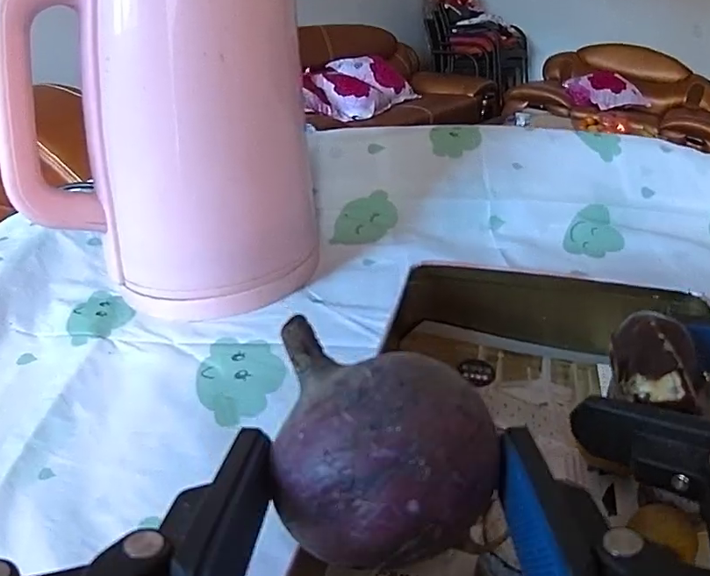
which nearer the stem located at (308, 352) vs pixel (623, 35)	the stem located at (308, 352)
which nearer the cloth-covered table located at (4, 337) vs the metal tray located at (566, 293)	the metal tray
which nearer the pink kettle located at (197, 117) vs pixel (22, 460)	pixel (22, 460)
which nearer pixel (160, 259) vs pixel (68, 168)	pixel (160, 259)
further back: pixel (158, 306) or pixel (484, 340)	pixel (158, 306)
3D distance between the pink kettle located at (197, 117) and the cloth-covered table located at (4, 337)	6.9in
